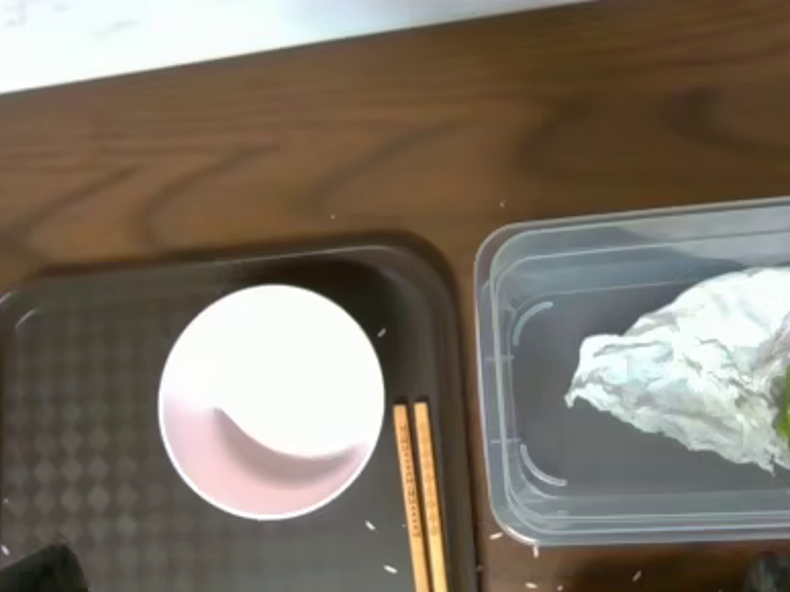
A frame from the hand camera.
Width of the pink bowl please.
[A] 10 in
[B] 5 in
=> [B]
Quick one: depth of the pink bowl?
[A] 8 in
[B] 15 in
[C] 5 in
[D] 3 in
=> [B]
